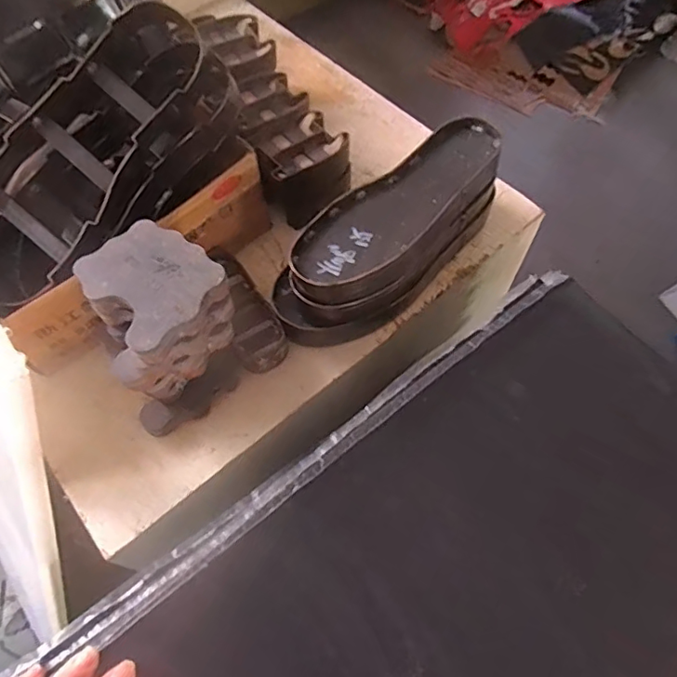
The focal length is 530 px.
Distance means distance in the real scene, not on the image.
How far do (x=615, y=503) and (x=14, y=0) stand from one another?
628 millimetres

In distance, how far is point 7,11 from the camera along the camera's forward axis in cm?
44.2

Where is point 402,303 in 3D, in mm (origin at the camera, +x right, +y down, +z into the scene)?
(64, -35, 537)

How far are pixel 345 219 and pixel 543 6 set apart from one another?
1.777 metres

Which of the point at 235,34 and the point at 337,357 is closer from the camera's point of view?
the point at 337,357

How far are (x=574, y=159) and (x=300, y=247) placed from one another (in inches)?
65.69

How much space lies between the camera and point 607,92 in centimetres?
175.5

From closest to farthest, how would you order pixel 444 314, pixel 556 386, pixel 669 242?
pixel 556 386 → pixel 444 314 → pixel 669 242

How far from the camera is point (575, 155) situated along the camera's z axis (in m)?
1.817

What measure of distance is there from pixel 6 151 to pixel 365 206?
0.310 metres

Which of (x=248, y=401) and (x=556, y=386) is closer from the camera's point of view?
(x=556, y=386)

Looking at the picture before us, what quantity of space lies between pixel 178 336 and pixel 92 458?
0.181m

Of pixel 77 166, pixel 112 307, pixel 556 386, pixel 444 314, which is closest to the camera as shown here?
pixel 112 307

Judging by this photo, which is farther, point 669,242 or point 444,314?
point 669,242

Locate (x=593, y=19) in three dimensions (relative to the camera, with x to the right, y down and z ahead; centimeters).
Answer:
(84.9, -106.2, 176.4)

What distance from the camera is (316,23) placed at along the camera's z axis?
199.5 centimetres

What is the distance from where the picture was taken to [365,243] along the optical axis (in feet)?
1.566

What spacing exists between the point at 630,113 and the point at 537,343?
5.521ft

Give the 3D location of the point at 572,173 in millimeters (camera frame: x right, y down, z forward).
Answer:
(809, -571, 1834)

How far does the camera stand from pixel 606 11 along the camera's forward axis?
178.0cm

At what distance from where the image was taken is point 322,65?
0.729m

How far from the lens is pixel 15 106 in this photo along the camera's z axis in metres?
0.465

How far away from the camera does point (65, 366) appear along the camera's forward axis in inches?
19.95
